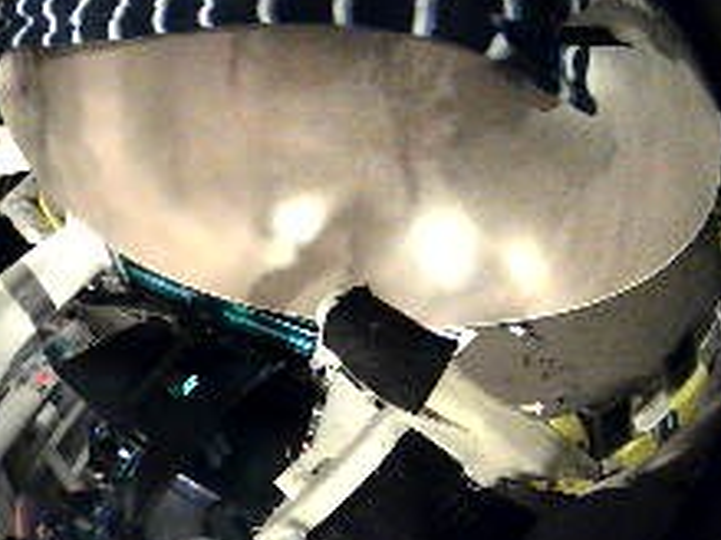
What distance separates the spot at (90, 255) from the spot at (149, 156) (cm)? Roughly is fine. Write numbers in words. twenty-seven centimetres
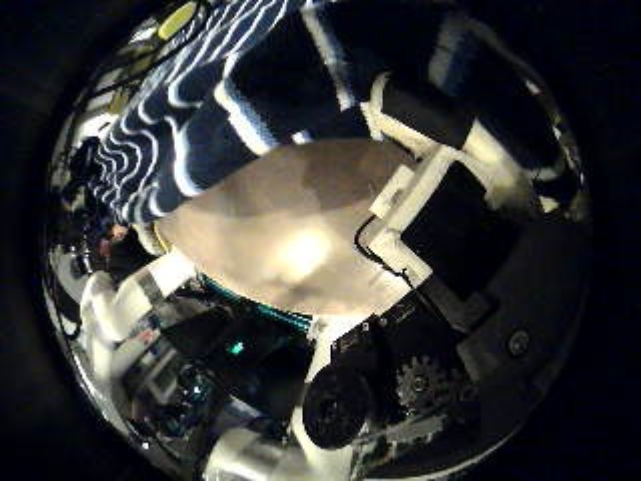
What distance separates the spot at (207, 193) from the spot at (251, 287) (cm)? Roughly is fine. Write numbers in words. fourteen centimetres
